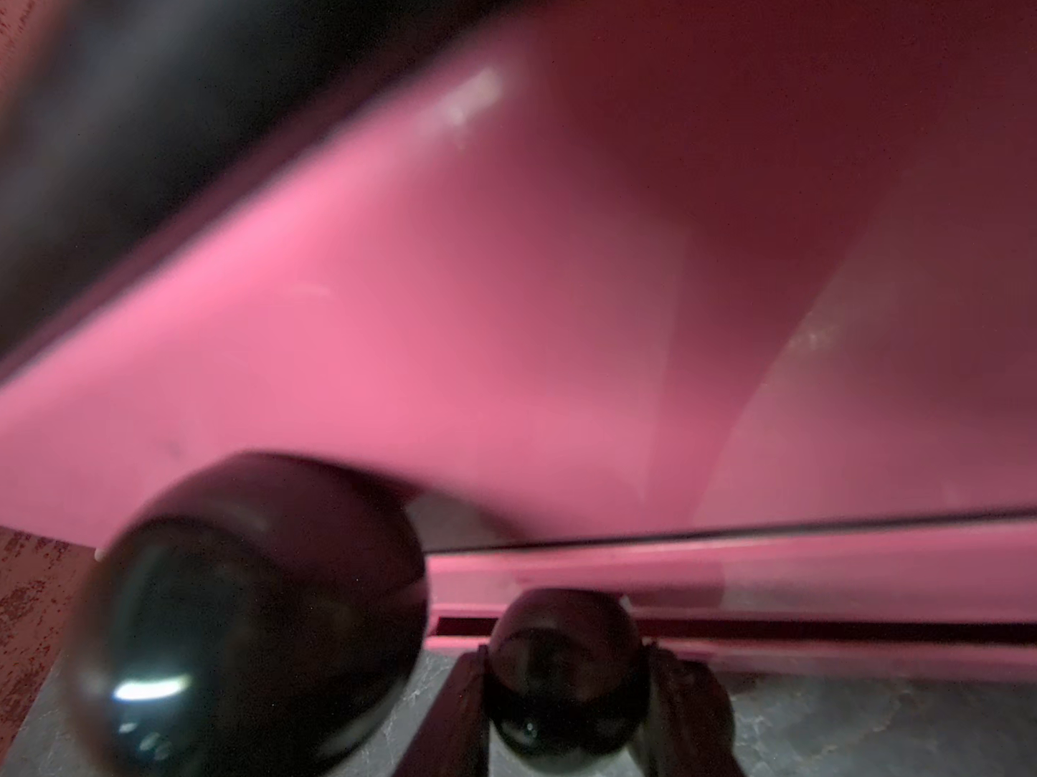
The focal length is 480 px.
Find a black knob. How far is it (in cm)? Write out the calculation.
Location: (566, 690)
Edges: (487, 681), (647, 681)
Apparent size = 647 - 487 = 160 px
Physical size ≈ 2.8 cm
Depth = focal length × physical size / apparent size = 480 × 2.8 / 160 = 8.4 cm
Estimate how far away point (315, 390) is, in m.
0.050
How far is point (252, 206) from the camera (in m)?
0.037
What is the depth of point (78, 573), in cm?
50.1
